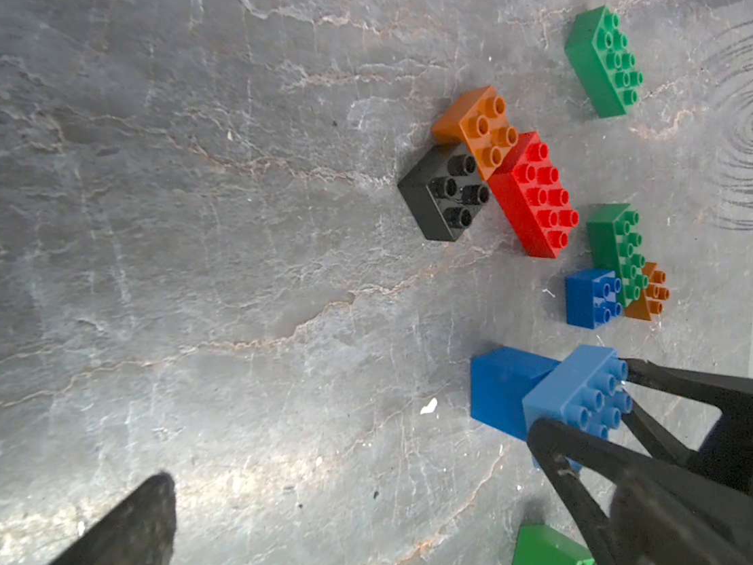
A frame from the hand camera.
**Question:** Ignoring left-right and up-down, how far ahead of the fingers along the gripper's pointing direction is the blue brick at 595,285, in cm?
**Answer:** 19.0 cm

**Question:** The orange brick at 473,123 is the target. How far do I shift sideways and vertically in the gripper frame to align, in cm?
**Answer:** Right: 3.8 cm, then up: 3.6 cm

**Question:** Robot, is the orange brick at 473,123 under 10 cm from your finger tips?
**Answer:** No

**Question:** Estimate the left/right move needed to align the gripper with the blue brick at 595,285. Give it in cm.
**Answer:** Right: 13.5 cm

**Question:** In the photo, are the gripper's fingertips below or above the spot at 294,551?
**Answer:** Above

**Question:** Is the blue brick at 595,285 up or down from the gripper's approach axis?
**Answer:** Down

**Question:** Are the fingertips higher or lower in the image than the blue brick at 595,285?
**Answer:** Lower

